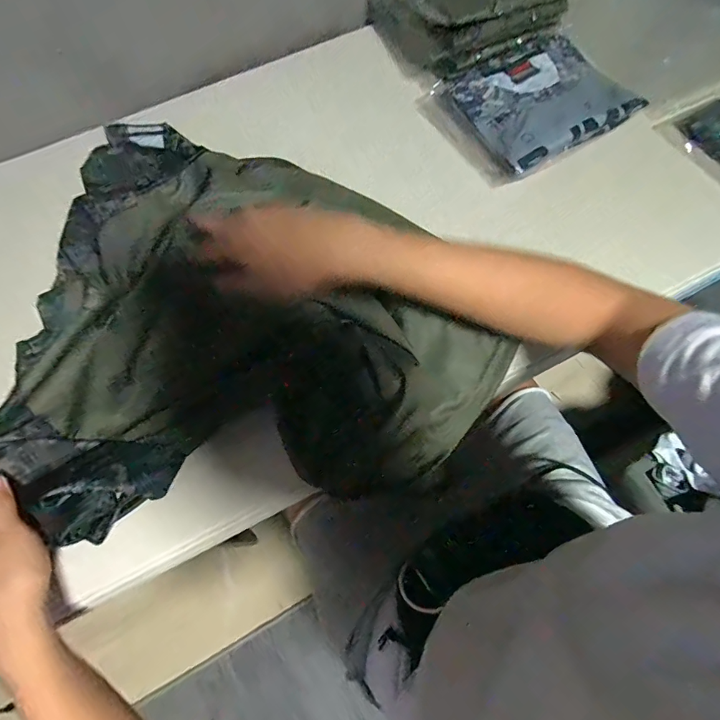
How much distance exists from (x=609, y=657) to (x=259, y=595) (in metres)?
0.989

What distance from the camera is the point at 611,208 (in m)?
0.665

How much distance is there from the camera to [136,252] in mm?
489

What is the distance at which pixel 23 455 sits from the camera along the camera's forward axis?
0.401 meters

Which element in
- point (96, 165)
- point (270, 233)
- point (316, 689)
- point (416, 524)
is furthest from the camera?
point (316, 689)

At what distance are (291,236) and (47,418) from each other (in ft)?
1.007

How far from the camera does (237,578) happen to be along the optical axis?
106.1cm

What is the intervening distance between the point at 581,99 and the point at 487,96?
0.383 ft

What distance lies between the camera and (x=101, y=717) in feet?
1.066

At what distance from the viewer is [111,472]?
14.92 inches

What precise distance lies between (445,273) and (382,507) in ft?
0.982

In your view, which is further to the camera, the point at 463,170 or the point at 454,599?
the point at 463,170

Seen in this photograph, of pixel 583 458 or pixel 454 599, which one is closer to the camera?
pixel 454 599

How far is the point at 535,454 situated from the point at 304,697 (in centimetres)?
83.7

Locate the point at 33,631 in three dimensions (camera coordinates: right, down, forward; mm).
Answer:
(-245, 204, 322)

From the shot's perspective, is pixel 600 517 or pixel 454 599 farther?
pixel 600 517

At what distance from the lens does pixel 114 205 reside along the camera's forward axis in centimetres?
53.8

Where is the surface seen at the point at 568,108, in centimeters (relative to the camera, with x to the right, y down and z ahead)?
(26.4, -31.9, 53.7)

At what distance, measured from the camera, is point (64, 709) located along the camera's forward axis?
0.312 metres

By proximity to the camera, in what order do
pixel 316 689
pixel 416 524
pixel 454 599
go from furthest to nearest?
pixel 316 689 > pixel 416 524 > pixel 454 599

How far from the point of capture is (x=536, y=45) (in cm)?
59.0

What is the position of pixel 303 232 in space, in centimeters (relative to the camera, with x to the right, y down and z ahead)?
(-4.6, -10.3, 34.4)

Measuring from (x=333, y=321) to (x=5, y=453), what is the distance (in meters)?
0.332
